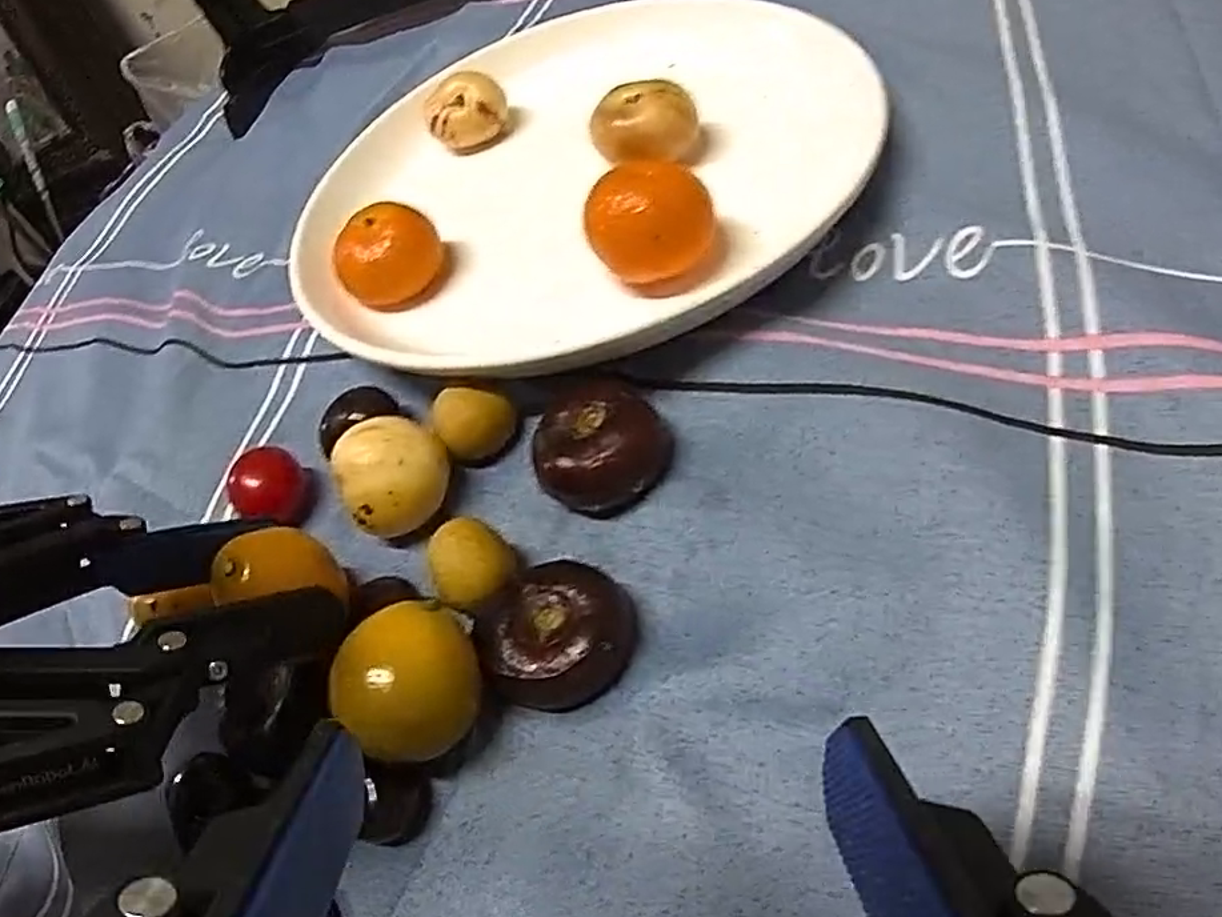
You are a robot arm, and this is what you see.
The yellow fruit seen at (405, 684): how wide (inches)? 1.5 in
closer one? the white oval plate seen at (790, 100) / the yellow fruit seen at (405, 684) the yellow fruit
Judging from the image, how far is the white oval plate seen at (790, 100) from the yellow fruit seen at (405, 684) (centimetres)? 28.0 cm
